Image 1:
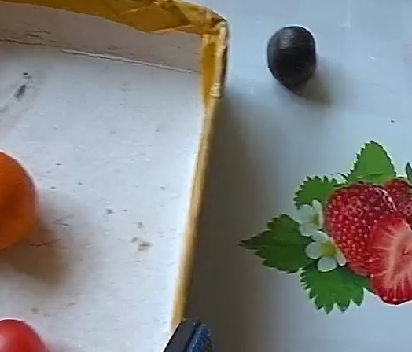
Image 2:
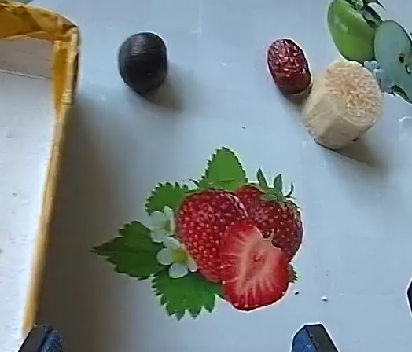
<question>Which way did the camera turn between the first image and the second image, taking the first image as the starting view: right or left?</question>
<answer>Right.</answer>
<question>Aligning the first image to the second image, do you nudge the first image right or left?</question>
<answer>Left.</answer>
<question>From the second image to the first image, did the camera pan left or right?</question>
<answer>Left.</answer>
